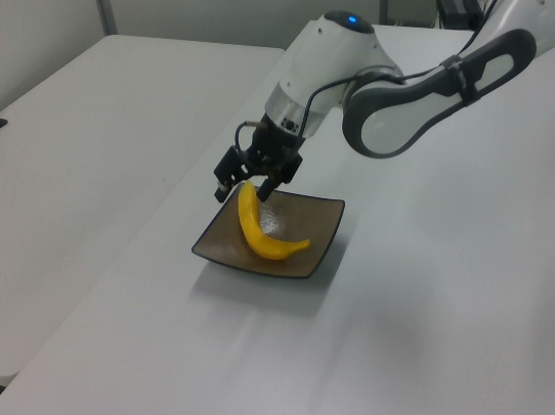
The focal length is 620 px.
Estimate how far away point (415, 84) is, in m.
0.795
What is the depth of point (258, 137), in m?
0.934
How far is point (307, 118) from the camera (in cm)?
88.8
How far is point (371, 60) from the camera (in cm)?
86.2
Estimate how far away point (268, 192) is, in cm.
103.9
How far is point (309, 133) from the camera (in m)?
0.914
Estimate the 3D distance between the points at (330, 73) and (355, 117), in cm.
8.1
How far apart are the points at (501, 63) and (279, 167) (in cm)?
36.5
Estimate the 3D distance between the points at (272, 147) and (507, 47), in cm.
34.8
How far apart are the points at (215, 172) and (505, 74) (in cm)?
43.3
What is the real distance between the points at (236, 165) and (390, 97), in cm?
26.1
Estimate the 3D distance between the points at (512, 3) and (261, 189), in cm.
47.9
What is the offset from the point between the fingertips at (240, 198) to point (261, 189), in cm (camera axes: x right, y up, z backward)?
3.5, 1.5, -2.5
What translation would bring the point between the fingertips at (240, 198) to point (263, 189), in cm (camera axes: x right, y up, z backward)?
3.8, 1.5, -2.1
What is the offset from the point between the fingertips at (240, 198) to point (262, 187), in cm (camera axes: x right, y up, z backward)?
3.7, 1.9, -2.3
